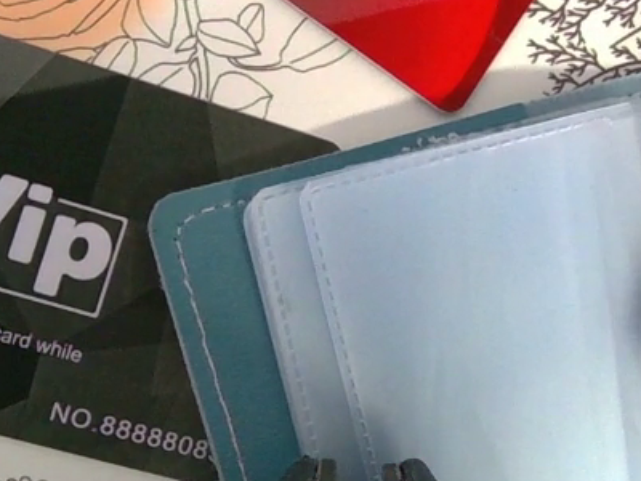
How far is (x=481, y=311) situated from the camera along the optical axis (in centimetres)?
9.7

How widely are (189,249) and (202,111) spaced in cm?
2.1

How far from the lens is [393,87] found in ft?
0.351

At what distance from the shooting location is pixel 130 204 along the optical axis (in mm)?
101

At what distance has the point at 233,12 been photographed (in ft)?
0.343

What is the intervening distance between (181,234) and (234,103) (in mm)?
22

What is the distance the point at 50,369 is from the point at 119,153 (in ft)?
0.106

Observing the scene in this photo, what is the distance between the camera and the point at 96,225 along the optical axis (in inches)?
3.96

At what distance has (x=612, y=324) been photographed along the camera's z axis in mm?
100

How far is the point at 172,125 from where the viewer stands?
103 millimetres

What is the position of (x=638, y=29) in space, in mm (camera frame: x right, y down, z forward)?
(53, -35, 113)

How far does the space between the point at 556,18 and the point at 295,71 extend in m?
0.044

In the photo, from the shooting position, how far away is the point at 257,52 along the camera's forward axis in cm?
10.5

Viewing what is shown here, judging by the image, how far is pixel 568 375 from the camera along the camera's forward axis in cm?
9.8

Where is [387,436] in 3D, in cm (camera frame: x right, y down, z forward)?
(0.9, 2.8, 9.7)

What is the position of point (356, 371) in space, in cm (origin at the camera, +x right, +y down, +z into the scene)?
(0.5, 1.8, 9.7)

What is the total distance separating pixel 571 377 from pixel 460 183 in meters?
0.032

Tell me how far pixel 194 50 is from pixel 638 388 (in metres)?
0.082
